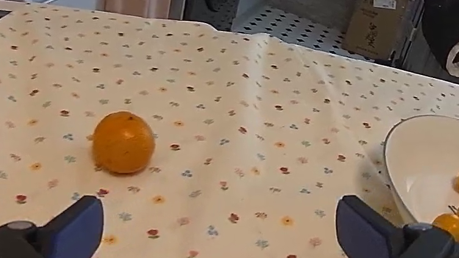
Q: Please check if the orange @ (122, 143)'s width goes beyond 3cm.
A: Yes.
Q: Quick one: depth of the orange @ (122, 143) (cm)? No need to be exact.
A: About 29cm.
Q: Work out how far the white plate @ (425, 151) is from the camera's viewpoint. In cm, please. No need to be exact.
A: About 36cm.
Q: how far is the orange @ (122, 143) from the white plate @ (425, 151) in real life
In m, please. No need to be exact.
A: About 0.25m.
